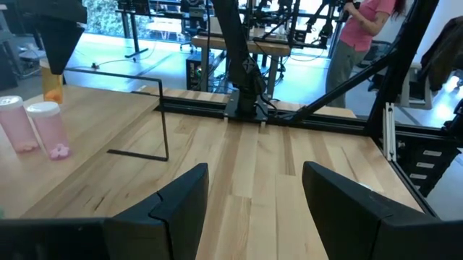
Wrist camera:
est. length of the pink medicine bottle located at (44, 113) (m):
0.065
